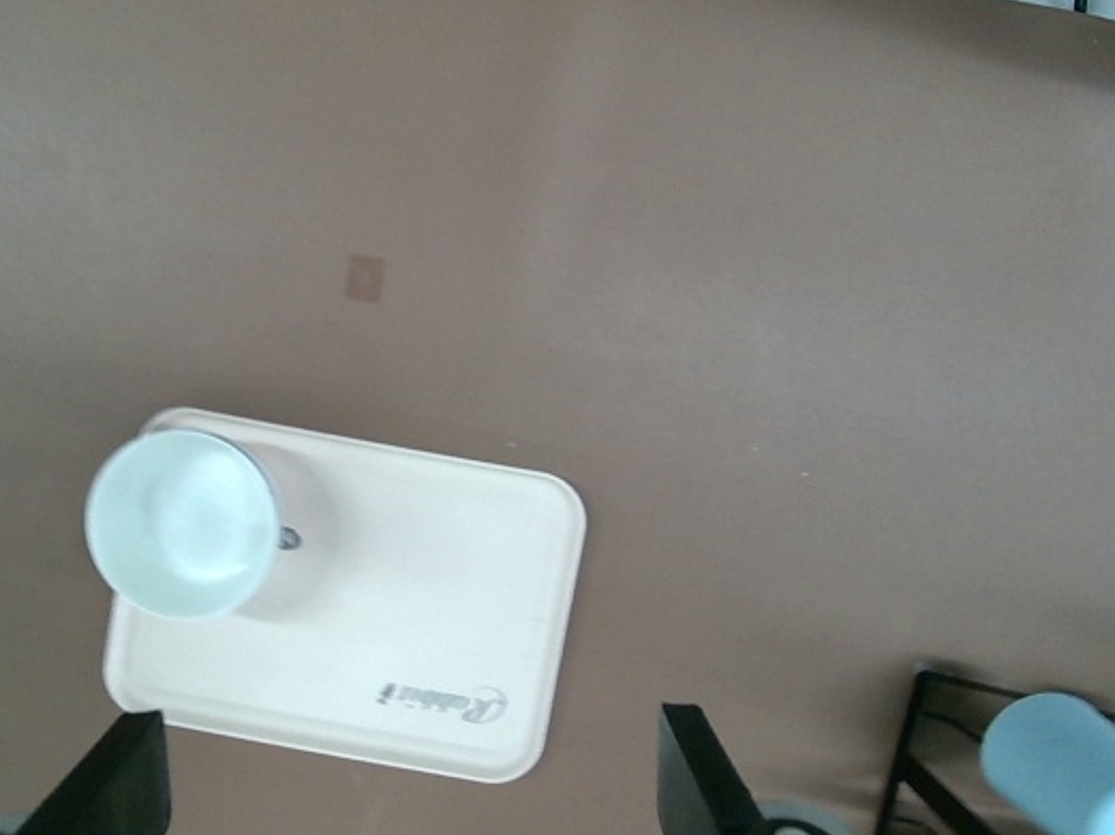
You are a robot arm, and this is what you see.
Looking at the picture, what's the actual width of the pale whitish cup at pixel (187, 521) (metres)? Something like 0.12 m.
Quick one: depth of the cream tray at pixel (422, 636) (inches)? Close to 22 in.
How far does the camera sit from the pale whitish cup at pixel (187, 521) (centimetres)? The depth is 55 cm.
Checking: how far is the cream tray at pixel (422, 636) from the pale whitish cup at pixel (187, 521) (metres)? 0.18 m
